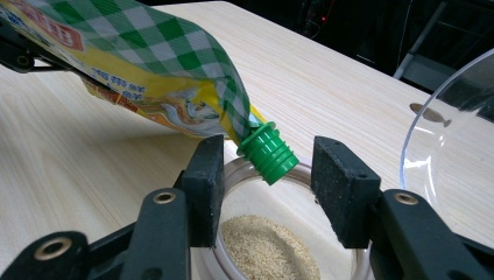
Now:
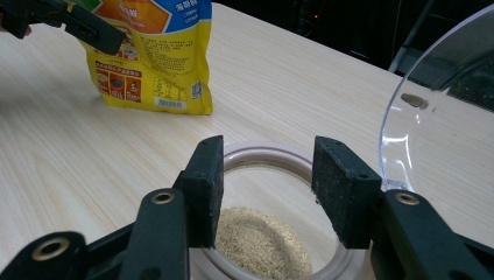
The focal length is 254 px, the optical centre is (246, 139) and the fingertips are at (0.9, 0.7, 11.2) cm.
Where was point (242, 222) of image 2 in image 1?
[253, 232]
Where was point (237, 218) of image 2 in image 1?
[247, 227]
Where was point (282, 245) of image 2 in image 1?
[293, 257]
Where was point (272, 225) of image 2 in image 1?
[281, 236]
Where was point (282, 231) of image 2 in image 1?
[292, 242]
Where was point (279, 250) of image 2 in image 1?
[289, 262]
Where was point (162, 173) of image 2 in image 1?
[170, 175]
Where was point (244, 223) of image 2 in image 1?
[255, 233]
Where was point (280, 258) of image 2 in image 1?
[291, 271]
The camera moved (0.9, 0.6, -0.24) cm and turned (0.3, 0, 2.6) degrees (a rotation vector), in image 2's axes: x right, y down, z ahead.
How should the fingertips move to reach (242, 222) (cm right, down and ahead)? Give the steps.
Same point in image 1: (253, 232)
Lens distortion: small
Corrected for the turn = (253, 232) rotated by (-0.3, 0, -2.6) degrees = (257, 233)
Parallax in x = 257 − 242 = 15 px
Pixels from centre = 257 − 246 = 11 px
Depth = (focal length × move right − pixels from centre × move ahead) / parallax = (254 × 0.9 − 11 × (-0.24)) / 15 = (228.6 − (-2.64)) / 15 = 231.24 / 15 = 15.4 cm
Right of the camera = (x − centre x) × depth / focal length = (242 − 246) × 15.4 / 254 = -0.2 cm
Down from the camera = (y − centre y) × depth / focal length = (222 − 139) × 15.4 / 254 = 5.0 cm
From the fingertips = (right, down, depth) − fingertips = (-0.2, 5.0, 15.4) − (0.9, 0.7, 11.2) = (-1.1, 4.3, 4.2) cm
Between the fingers? no
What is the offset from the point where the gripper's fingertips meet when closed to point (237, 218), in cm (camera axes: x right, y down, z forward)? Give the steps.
Same point in image 1: (247, 227)
Lens distortion: small
Corrected for the turn = (247, 227) rotated by (-0.3, 0, -2.6) degrees = (251, 228)
Parallax in x = 251 − 237 = 14 px
Pixels from centre = 251 − 246 = 5 px
Depth = (focal length × move right − pixels from centre × move ahead) / parallax = (254 × 0.9 − 5 × (-0.24)) / 14 = (228.6 − (-1.2)) / 14 = 229.8 / 14 = 16.4 cm
Right of the camera = (x − centre x) × depth / focal length = (237 − 246) × 16.4 / 254 = -0.6 cm
Down from the camera = (y − centre y) × depth / focal length = (218 − 139) × 16.4 / 254 = 5.1 cm
From the fingertips = (right, down, depth) − fingertips = (-0.6, 5.1, 16.4) − (0.9, 0.7, 11.2) = (-1.5, 4.4, 5.2) cm
Between the fingers? no
